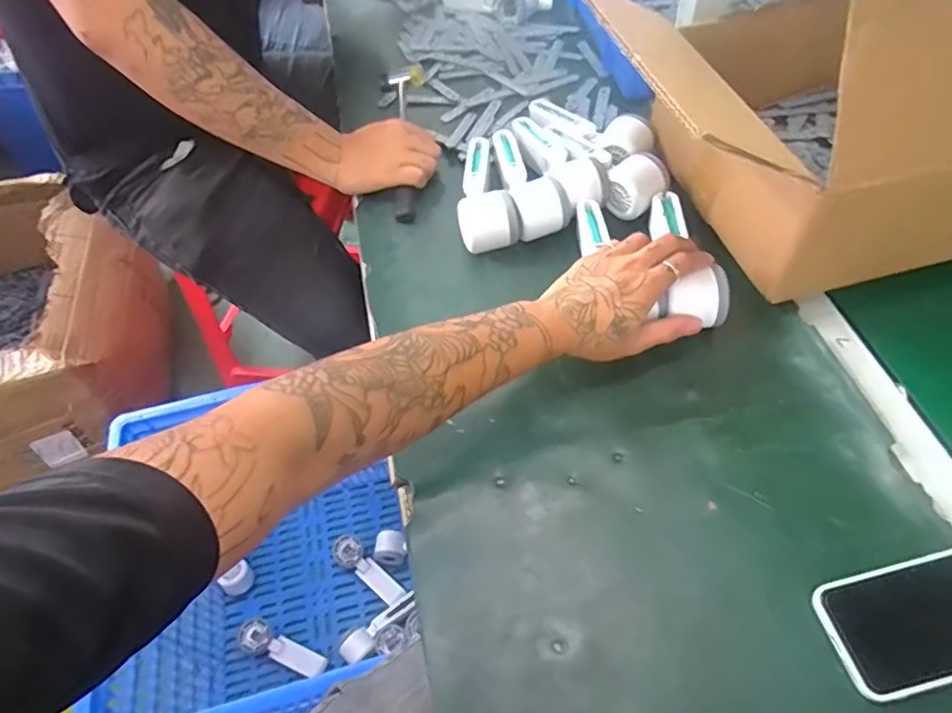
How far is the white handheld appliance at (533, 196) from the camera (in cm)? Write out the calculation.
Endpoints: (507, 129), (538, 239)
Physical span ≈ 13.1 cm
Apparent span = sqrt((538 - 507)^2 + (239 - 129)^2) = 114 px
Focal length ≈ 600 px
Distance = focal length * physical span / apparent span = 600 * 13.1 / 114 = 68.9 cm
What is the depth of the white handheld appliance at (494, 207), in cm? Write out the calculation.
Endpoints: (470, 141), (500, 249)
Physical span ≈ 12.4 cm
Apparent span = sqrt((500 - 470)^2 + (249 - 141)^2) = 112 px
Distance = focal length * physical span / apparent span = 600 * 12.4 / 112 = 66.4 cm
